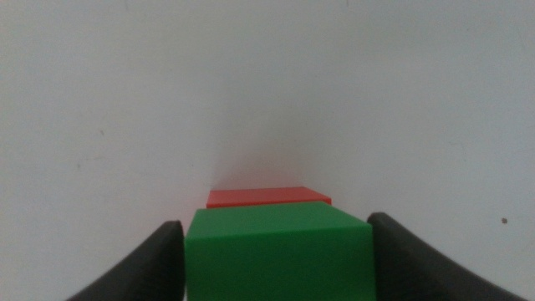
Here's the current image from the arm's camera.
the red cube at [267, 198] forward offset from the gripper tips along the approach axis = 59 mm.
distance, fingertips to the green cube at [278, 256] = 15 mm.
